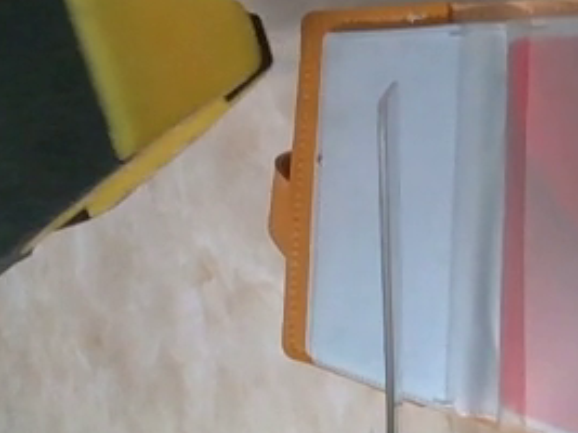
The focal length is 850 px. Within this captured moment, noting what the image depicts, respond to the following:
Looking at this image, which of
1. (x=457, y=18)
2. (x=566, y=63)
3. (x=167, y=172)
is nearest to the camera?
(x=566, y=63)

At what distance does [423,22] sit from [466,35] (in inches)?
0.75

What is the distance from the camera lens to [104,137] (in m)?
0.155

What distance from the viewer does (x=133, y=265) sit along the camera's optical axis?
0.383 metres

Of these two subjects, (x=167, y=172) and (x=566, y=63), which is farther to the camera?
(x=167, y=172)

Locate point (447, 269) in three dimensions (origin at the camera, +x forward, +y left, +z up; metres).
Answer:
(0.206, -0.039, -0.013)

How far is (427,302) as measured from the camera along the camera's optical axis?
212mm

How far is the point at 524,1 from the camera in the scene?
19.5 cm

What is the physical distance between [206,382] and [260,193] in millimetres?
84

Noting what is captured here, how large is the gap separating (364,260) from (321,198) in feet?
0.081

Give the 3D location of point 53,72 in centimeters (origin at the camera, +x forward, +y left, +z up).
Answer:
(15.4, 4.1, 2.5)

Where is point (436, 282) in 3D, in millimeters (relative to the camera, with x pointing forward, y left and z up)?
(209, -37, -16)

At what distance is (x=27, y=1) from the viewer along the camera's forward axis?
6.01 inches

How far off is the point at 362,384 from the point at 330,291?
0.110 ft

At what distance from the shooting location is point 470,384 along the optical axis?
0.666ft

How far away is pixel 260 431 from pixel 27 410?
0.821 feet

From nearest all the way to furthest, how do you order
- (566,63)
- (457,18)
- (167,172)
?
(566,63)
(457,18)
(167,172)

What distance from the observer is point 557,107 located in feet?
0.576

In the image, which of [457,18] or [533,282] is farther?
[457,18]

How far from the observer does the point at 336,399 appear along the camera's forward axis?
267mm

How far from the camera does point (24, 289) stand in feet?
1.647

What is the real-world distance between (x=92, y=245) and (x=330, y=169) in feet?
0.688
